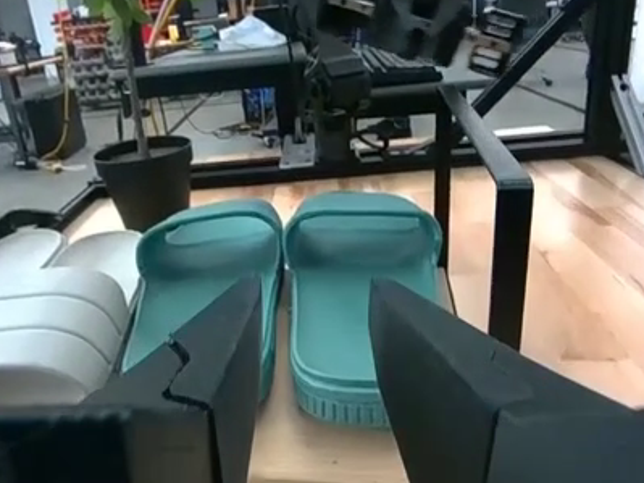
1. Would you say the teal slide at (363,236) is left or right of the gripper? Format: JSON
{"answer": "right"}
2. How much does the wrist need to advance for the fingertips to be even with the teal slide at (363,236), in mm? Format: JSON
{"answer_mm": 222}
